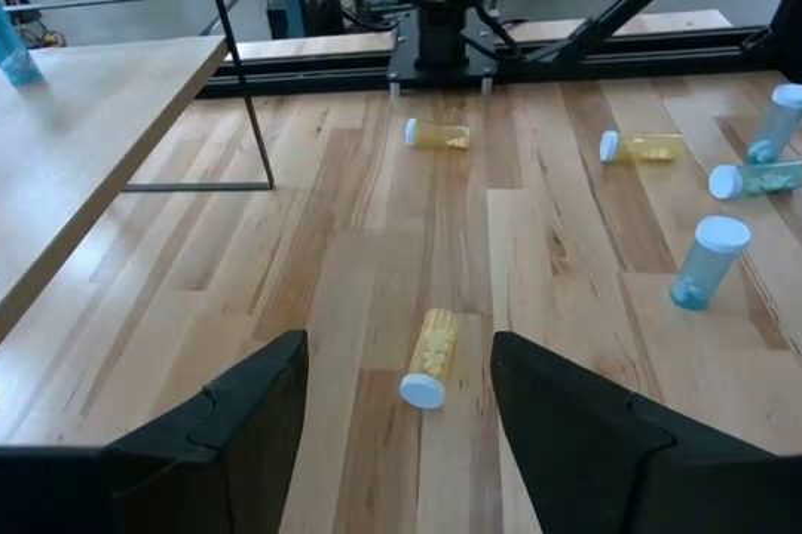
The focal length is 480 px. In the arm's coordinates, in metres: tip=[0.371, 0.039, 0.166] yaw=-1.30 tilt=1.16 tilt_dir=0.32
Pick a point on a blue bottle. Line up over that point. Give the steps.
Blue bottle: at (724, 235)
Spot straight below the gripper: below the picture
Offset right in the picture ≈ 0.187 m
Offset up in the picture ≈ 0.149 m
Picture right, in the arm's axes = (cos(yaw), sin(yaw)) = (cos(-1.30), sin(-1.30)) = (0.267, -0.964)
Picture up, in the arm's axes = (-sin(yaw), cos(yaw)) = (0.964, 0.267)
Move = offset right × picture right + offset up × picture up = 0.187 × (0.267, -0.964) + 0.149 × (0.964, 0.267) = (0.194, -0.140) m
Target = tip + move = (0.371, 0.039) + (0.194, -0.140) = (0.565, -0.101) m
Distance to move = √(0.194² + (-0.140)²) = 0.239 m
Already lined up (within 0.02 m)? 0.239 ≥ 0.02, so no
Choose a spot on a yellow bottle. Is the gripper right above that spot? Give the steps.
Yellow bottle: at (424, 383)
Spot straight below the gripper: below the picture
Offset right in the picture ≈ 0.004 m
Offset up in the picture ≈ 0.089 m
Picture right, in the arm's axes = (cos(yaw), sin(yaw)) = (cos(-1.30), sin(-1.30)) = (0.267, -0.964)
Picture up, in the arm's axes = (-sin(yaw), cos(yaw)) = (0.964, 0.267)
Move = offset right × picture right + offset up × picture up = 0.004 × (0.267, -0.964) + 0.089 × (0.964, 0.267) = (0.087, 0.020) m
Target = tip + move = (0.371, 0.039) + (0.087, 0.020) = (0.458, 0.059) m
Distance to move = √(0.087² + 0.020²) = 0.089 m
Lined up (within 0.02 m)? 0.089 ≥ 0.02, so no
